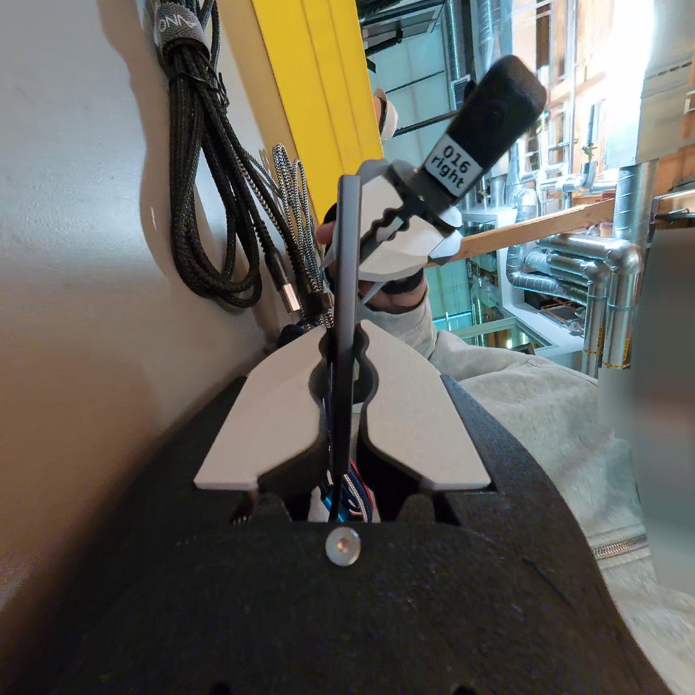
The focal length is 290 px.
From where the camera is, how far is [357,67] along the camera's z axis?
31.5 centimetres

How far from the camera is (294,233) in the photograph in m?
0.248

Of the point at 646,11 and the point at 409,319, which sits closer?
the point at 409,319

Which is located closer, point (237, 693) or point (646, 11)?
point (237, 693)

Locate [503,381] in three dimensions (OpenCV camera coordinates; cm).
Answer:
(20.3, 4.5, 37.9)

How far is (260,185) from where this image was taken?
0.463ft

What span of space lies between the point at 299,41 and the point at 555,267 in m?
3.415

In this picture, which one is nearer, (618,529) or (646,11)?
(618,529)

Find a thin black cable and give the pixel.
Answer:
(335, 496)

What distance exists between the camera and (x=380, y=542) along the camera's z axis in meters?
0.050

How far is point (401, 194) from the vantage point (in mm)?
215

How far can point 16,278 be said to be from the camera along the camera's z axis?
61 mm

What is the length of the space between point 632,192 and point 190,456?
3198 millimetres

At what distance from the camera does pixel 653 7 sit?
1.694 m

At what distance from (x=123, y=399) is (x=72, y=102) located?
3.33 inches

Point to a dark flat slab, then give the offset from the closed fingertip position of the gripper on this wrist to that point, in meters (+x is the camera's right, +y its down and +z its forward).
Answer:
(348, 263), offset (0.002, -0.022, -0.035)

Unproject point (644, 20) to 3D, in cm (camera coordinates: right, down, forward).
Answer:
(178.4, -196.0, 175.0)

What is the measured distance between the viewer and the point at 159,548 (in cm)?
5.3
